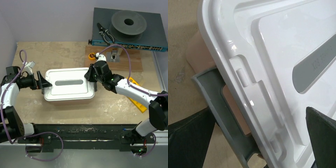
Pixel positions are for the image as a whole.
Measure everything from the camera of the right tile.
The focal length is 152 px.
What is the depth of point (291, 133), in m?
0.161
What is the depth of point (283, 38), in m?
0.153
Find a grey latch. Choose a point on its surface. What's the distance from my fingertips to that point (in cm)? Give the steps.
Where the fingertips would meet: at (260, 109), depth ≈ 14.8 cm
Grey latch: at (212, 101), depth ≈ 12.2 cm
Ahead = object depth - fingertip depth = 12.2 - 14.8 = -2.6 cm
Right of the fingertips ≈ -3.8 cm
Down from the fingertips ≈ -1.1 cm
Straight-line distance = √(ahead² + right² + down²) = √((-2.6)² + (-3.8)² + (-1.1)²) = 4.7 cm
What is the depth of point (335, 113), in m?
0.229
